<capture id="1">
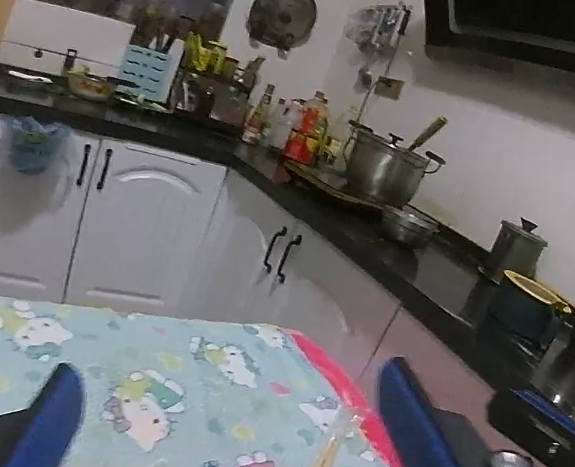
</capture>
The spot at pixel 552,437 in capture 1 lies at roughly 0.157 meters from the camera.
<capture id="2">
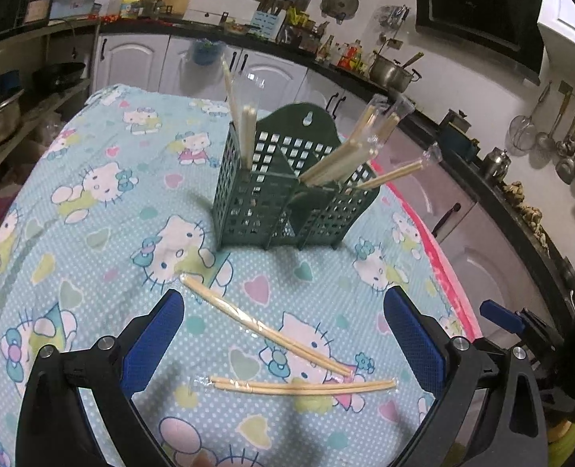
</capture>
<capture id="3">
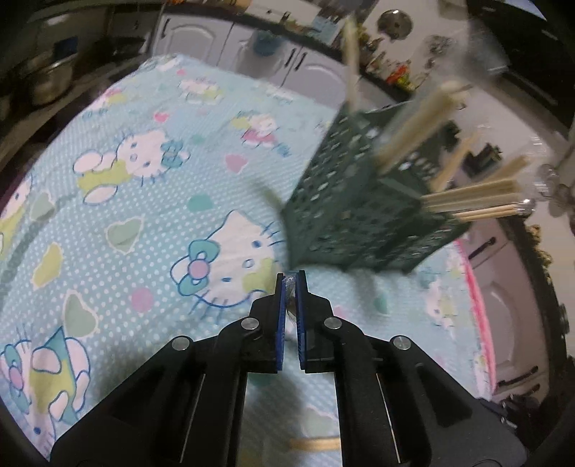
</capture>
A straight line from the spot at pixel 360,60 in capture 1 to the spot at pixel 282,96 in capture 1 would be 0.385 meters long.
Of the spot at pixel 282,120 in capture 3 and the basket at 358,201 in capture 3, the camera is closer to the basket at 358,201 in capture 3.
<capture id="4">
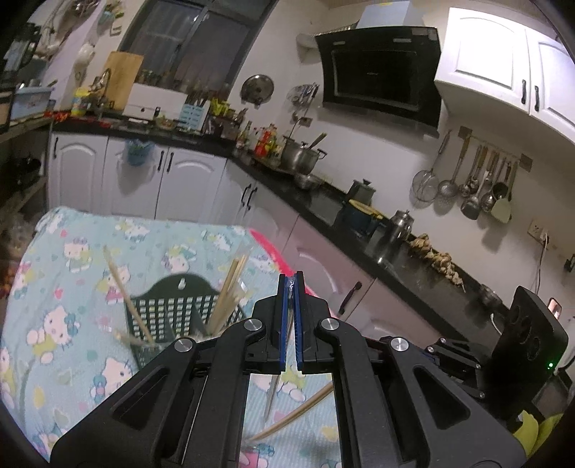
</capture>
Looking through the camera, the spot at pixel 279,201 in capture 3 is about 0.229 meters away.
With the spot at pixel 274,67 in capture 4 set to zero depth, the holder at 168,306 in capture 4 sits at -1.390 meters.
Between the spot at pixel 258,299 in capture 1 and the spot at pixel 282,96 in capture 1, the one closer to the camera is the spot at pixel 258,299 in capture 1.
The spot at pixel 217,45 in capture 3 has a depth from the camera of 0.857 meters.
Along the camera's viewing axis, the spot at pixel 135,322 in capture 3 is 0.106 meters out.
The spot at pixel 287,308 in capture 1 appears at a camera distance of 1.080 meters.
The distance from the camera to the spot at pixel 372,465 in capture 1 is 0.530 meters.
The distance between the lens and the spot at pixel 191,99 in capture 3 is 0.288 meters.
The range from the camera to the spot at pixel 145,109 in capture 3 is 0.231 meters.
